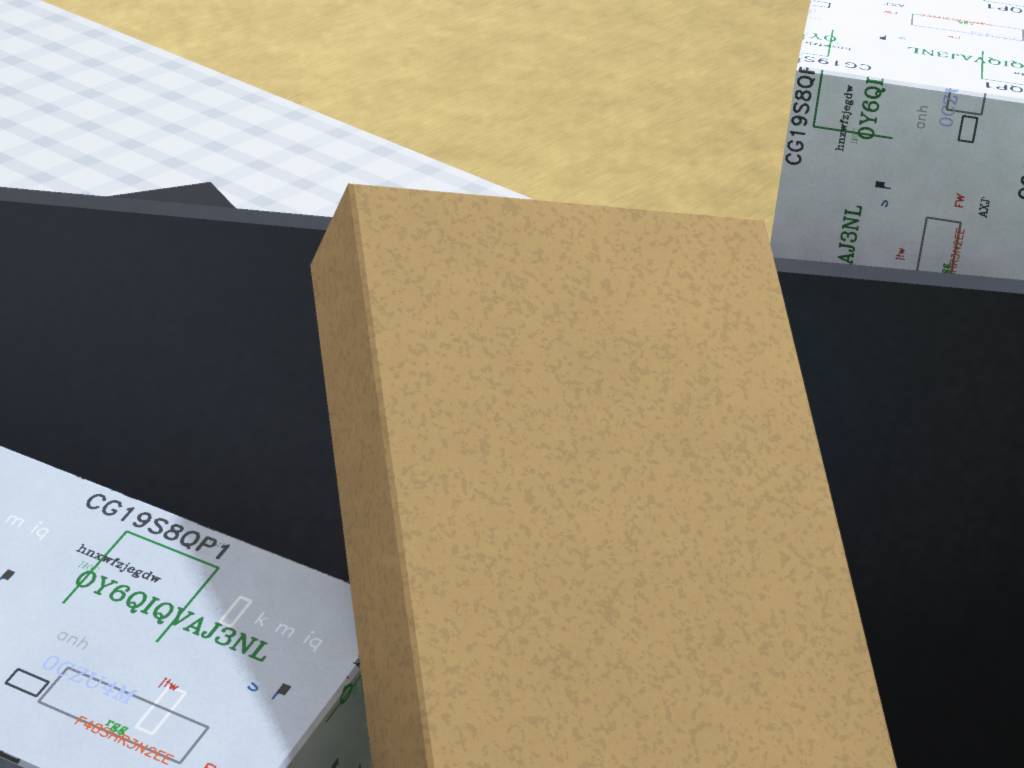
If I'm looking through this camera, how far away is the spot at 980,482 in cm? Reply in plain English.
The spot at 980,482 sits 58.6 cm from the camera.
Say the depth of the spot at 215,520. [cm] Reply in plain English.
In this image, the depth of the spot at 215,520 is roughly 59.7 cm.
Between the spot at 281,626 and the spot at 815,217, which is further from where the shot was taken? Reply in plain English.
In terms of distance to the camera, between the spot at 815,217 and the spot at 281,626 the larger belongs to the spot at 815,217.
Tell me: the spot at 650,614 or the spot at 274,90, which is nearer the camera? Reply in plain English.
Depth-wise, of the spot at 650,614 and the spot at 274,90, the nearer is the spot at 650,614.
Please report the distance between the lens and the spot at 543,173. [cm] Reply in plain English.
Measured from the camera, the spot at 543,173 is 301.1 cm away.
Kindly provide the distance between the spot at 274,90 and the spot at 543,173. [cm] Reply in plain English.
Taking depth into account, the spot at 274,90 and the spot at 543,173 are 39.1 cm apart.
